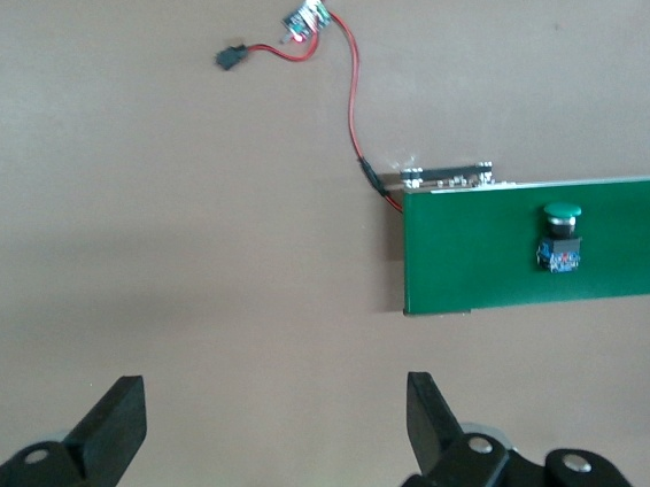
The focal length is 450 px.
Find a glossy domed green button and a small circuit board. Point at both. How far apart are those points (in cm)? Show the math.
Glossy domed green button: pixel (559, 210), depth: about 52.4 cm
Small circuit board: pixel (304, 22), depth: about 53.8 cm
Gap across the image: about 37.9 cm
Depth gap = 53.8 - 52.4 = 1.4 cm
Total distance = sqrt(gap across the image^2 + depth gap^2) = sqrt(37.9^2 + 1.4^2) = 37.9 cm
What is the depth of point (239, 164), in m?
0.569
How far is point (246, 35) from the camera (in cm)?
54.3
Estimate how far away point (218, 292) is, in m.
0.594
